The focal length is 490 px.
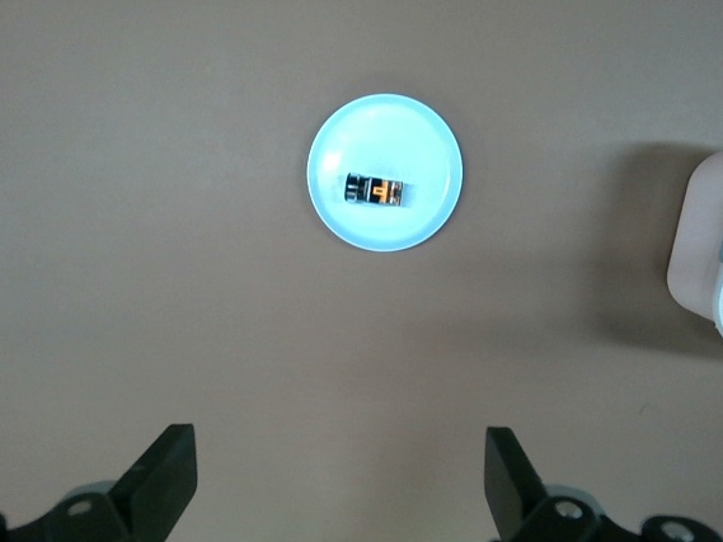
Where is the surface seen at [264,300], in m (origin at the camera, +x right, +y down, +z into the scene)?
(-0.123, 0.037, 0.634)

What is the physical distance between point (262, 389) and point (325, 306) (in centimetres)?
14.0

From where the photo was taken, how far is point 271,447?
0.663 m

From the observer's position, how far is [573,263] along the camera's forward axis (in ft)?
2.000

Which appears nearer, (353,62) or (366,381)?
(353,62)

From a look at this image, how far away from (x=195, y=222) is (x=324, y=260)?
0.170 metres

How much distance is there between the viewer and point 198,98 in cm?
60.1

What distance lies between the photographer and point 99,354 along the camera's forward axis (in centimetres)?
65.4

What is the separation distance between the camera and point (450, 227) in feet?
2.003

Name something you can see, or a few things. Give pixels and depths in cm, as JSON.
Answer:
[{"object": "switch", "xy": [379, 192], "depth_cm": 57.3}]

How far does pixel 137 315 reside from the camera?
64.4 centimetres

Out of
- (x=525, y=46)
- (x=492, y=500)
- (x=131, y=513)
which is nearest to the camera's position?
(x=131, y=513)

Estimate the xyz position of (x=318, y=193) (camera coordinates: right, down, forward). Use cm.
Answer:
(-5.3, -9.5, 60.3)

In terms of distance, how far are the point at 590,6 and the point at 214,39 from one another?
1.466 ft

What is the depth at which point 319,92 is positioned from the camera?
0.594 metres

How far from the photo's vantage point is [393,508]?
2.193ft

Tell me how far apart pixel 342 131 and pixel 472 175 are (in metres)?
0.167

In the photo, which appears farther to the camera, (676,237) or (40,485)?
(40,485)
